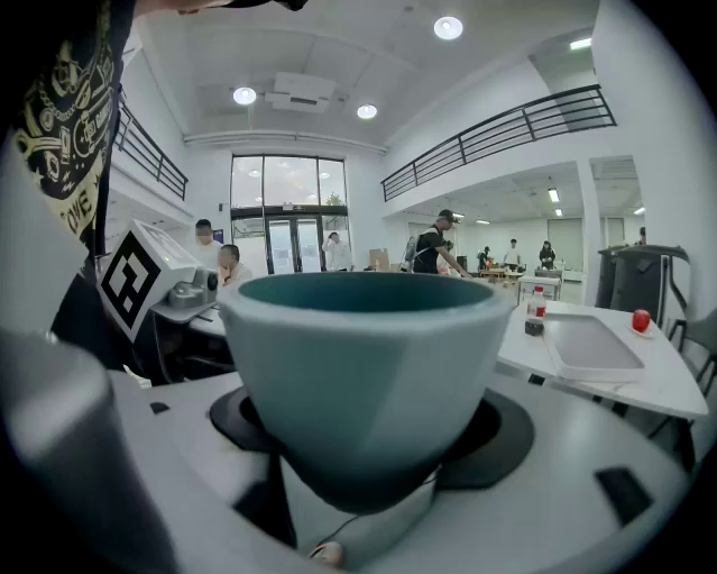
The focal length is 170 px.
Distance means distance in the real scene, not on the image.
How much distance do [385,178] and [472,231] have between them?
4.172 metres

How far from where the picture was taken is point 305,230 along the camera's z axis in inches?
191.22

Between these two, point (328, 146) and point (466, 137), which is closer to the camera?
point (466, 137)

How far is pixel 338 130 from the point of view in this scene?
4.028 m

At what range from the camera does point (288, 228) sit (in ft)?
15.248

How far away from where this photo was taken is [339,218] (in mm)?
5259

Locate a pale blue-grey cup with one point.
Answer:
(370,370)

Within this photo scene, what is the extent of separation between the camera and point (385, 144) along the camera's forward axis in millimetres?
4783

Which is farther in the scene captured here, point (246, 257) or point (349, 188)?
point (349, 188)

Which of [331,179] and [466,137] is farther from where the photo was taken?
[331,179]

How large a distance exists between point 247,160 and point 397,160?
461.5cm

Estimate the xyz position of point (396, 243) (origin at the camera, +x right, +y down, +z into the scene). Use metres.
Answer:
(1.380, -1.588, 5.947)

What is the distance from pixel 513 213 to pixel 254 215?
816.6cm

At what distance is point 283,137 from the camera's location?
3684mm

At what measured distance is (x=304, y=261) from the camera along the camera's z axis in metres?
4.980

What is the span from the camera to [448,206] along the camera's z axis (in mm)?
4524

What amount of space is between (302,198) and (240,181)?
190.8cm

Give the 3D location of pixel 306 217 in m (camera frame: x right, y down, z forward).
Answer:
(-1.564, -2.091, 4.794)
